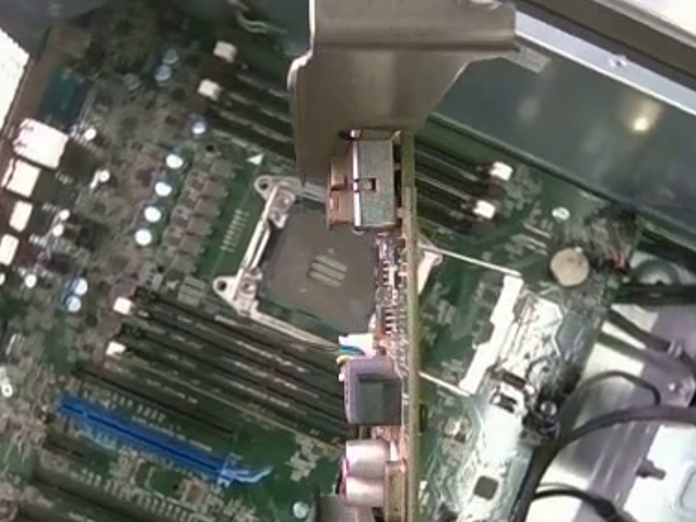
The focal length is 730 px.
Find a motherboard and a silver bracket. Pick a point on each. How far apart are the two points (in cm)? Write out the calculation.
Motherboard: at (165, 417), depth ≈ 37.6 cm
Silver bracket: at (395, 26), depth ≈ 9.3 cm
Difference across the image ≈ 11.5 cm
Depth difference = 37.6 − 9.3 = 28.3 cm
Distance = √(difference across the image² + depth difference²) = √(11.5² + 28.3²) = 30.5 cm
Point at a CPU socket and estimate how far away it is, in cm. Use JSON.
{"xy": [306, 276], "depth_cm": 37.2}
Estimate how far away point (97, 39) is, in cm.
35.7
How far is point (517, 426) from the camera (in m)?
0.380
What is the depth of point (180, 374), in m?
0.365
